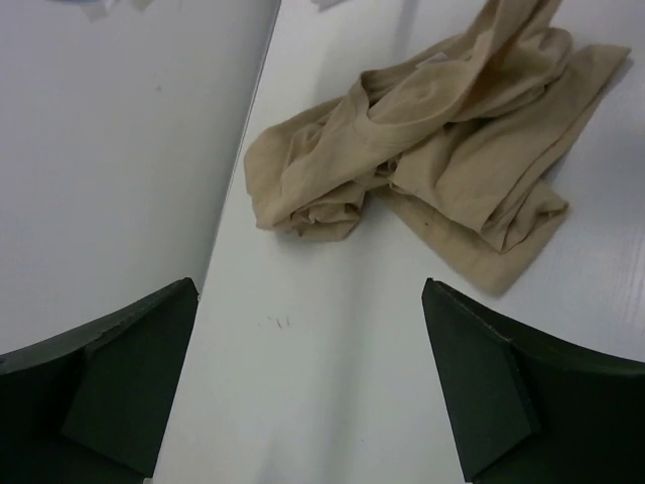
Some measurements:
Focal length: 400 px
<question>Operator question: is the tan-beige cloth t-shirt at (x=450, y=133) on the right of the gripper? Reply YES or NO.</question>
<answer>YES</answer>
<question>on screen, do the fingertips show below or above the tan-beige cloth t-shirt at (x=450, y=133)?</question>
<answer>below</answer>
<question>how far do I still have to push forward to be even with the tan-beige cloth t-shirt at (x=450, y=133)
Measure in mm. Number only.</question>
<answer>201</answer>
